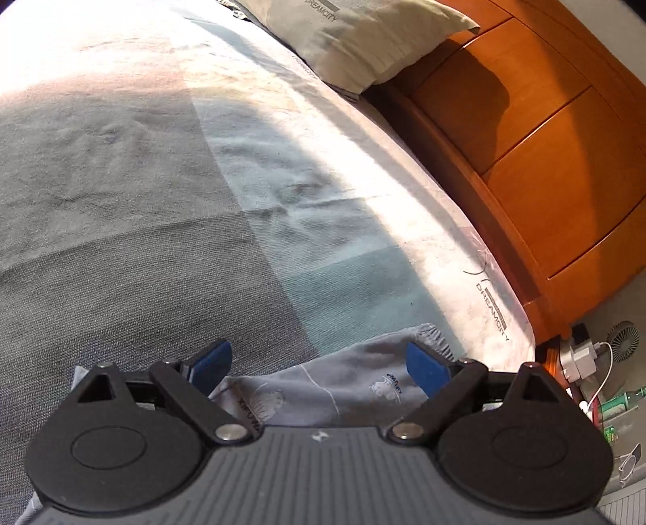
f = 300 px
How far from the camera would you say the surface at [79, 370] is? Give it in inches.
approx. 4.2 in

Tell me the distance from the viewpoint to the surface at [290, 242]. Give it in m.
approx. 0.243 m

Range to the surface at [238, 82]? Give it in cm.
approx. 34.8 cm

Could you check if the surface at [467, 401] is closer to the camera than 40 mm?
nope

